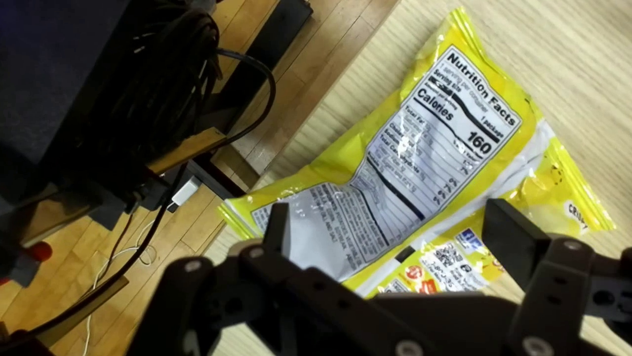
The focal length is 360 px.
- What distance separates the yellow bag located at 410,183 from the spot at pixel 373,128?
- approx. 3.1 centimeters
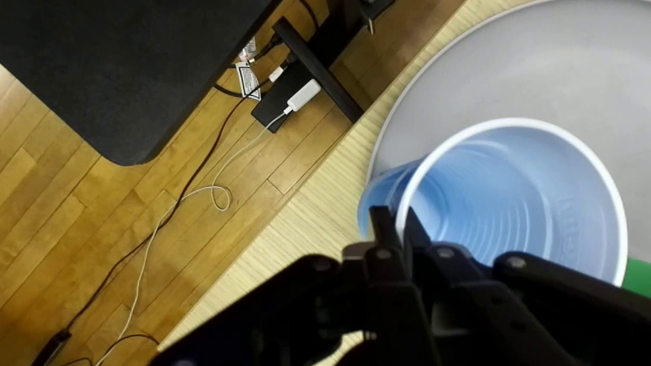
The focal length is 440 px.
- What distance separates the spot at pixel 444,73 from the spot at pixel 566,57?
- approx. 7.7 centimeters
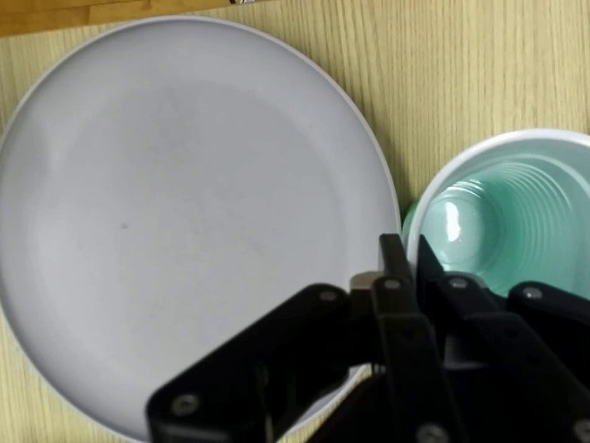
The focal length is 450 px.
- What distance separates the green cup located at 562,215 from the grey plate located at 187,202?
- approx. 20.8 centimeters
